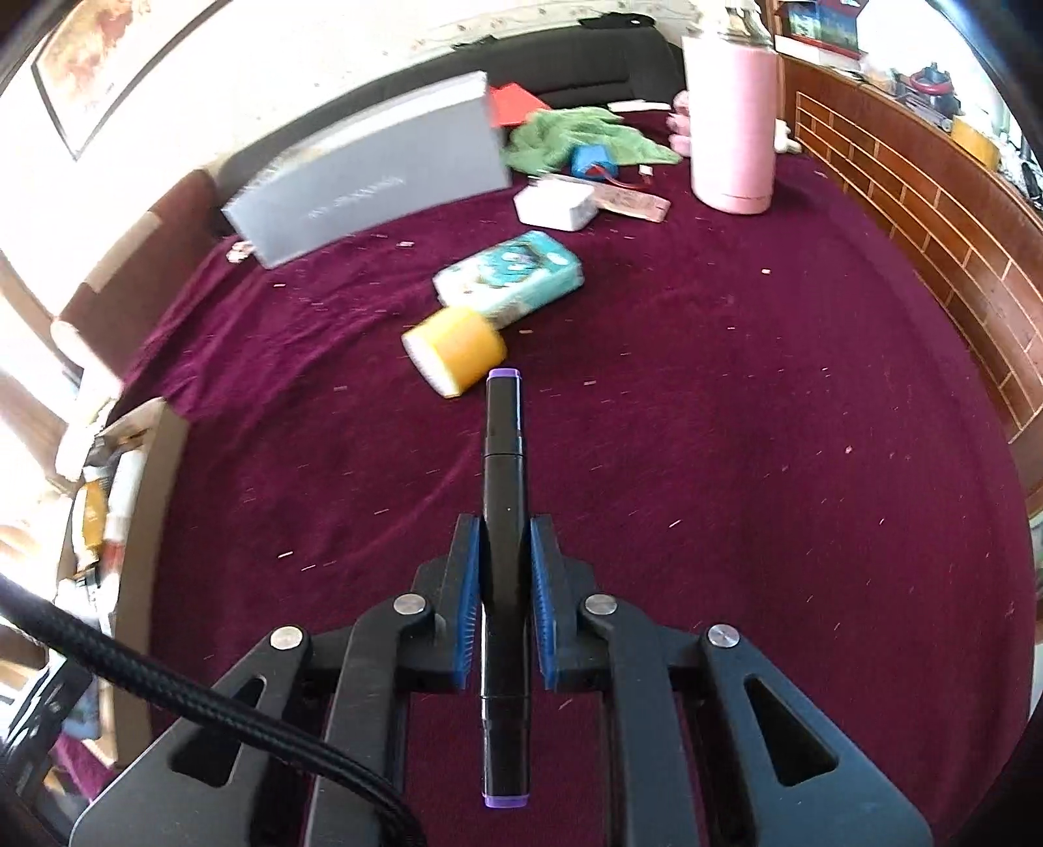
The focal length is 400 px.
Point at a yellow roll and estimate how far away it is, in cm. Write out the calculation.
Location: (457, 349)
Opposite edges: (420, 373), (489, 322)
Apparent size = √((489 − 420)² + (373 − 322)²) = 86 px
Physical size ≈ 4.3 cm
Depth = focal length × physical size ÷ apparent size = 400 × 4.3 ÷ 86 = 20.0 cm
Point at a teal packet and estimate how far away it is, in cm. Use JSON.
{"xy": [512, 274], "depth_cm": 21.9}
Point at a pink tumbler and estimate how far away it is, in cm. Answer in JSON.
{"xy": [734, 124], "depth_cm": 17.7}
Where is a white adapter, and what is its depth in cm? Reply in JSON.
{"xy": [558, 204], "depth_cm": 24.8}
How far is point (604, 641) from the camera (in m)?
0.07
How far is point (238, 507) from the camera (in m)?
0.21
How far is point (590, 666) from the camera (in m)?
0.07
